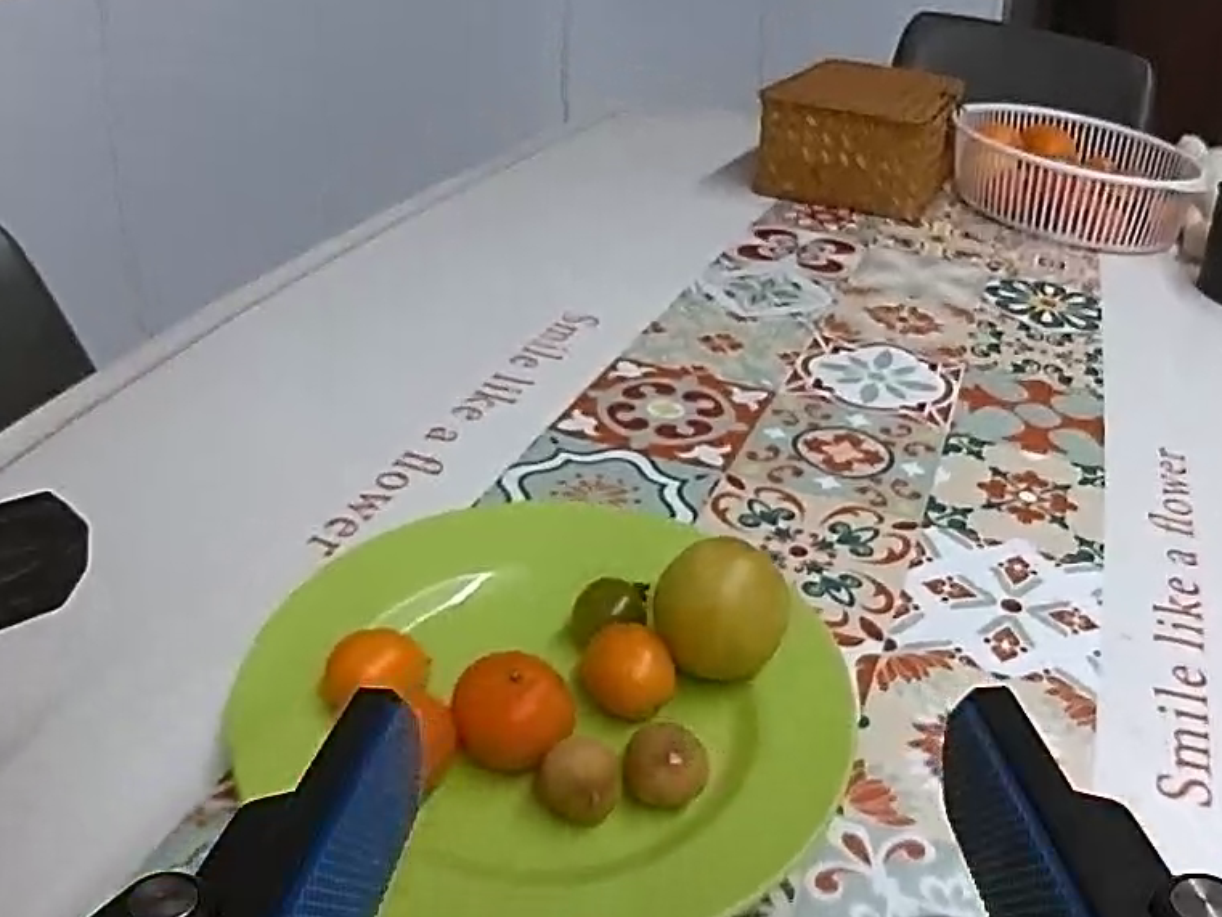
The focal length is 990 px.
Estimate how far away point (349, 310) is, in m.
0.639
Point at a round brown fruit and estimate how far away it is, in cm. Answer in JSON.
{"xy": [663, 762], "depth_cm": 30.5}
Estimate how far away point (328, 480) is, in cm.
47.1
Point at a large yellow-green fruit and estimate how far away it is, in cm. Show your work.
Position in the image: (716, 603)
Endpoints: (676, 559), (767, 661)
Size in pixels = √((767 - 676)² + (661 - 559)²) = 137 px
Actual size ≈ 4.8 cm
Distance = focal length · actual size / size in pixels = 990 · 4.8 / 137 = 34.7 cm
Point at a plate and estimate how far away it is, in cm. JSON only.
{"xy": [503, 885], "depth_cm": 27.5}
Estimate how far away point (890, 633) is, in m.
0.399
